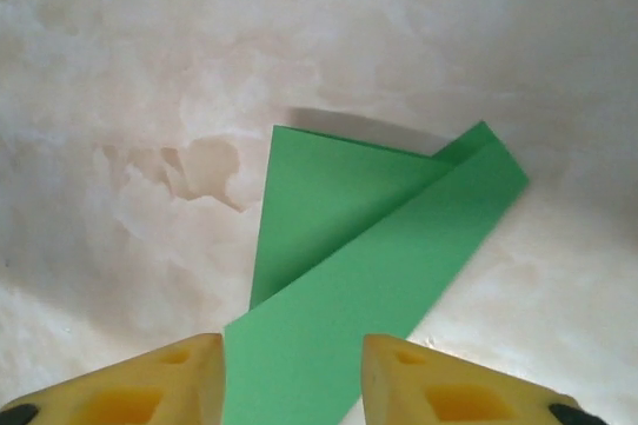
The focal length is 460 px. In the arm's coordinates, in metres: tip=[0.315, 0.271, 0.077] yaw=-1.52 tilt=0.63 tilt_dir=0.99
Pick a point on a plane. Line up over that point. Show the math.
Plane: pixel (361, 248)
Where the gripper would land: (377, 288)
Offset right in the image ≈ -0.003 m
Offset up in the image ≈ 0.011 m
Image right, in the arm's axes = (cos(yaw), sin(yaw)) = (cos(-1.52), sin(-1.52)) = (0.051, -0.999)
Image up, in the arm's axes = (-sin(yaw), cos(yaw)) = (0.999, 0.051)
Move = offset right × image right + offset up × image up = -0.003 × (0.051, -0.999) + 0.011 × (0.999, 0.051) = (0.011, 0.004) m
New position = tip + move = (0.315, 0.271) + (0.011, 0.004) = (0.326, 0.275) m
Length of the move = √(0.011² + 0.004²) = 0.012 m
Lined up before moving (within 0.02 m)? 0.012 < 0.02, so yes
